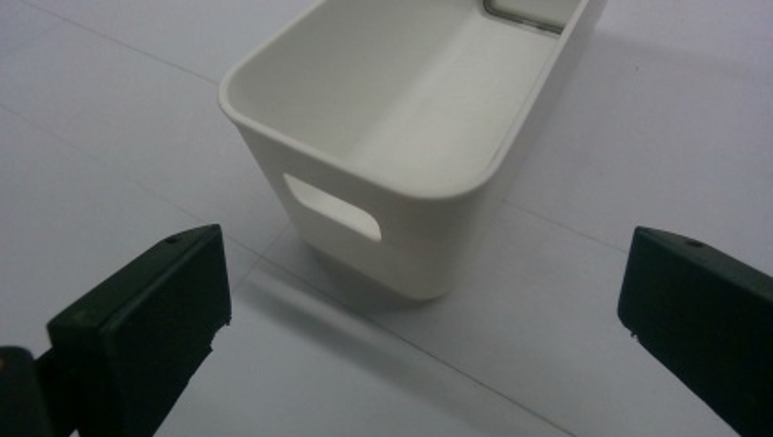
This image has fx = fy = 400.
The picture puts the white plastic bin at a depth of 24.6cm.
